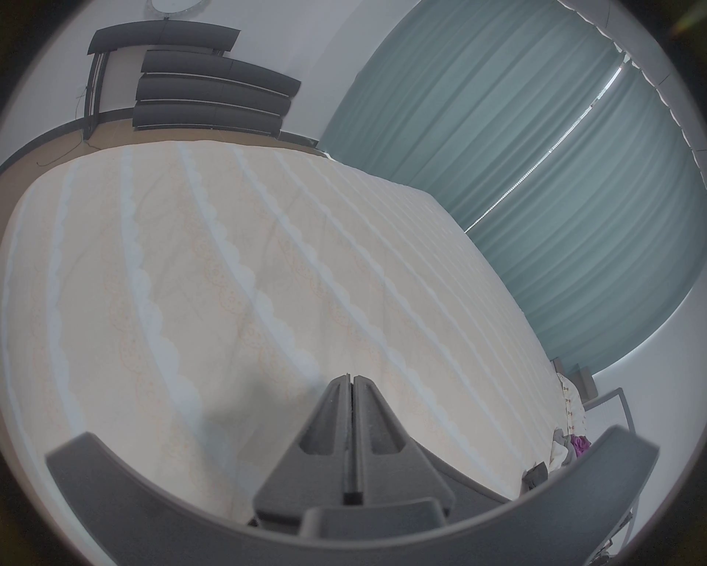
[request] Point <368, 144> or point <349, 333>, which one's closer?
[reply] point <349, 333>
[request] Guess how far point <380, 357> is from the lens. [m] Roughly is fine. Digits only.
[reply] 0.2
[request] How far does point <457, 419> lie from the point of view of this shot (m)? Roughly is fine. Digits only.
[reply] 0.2
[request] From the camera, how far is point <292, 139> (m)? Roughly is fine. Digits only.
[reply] 1.6
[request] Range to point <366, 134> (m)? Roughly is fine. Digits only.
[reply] 1.4
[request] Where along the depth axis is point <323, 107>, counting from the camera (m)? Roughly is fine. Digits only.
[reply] 1.4
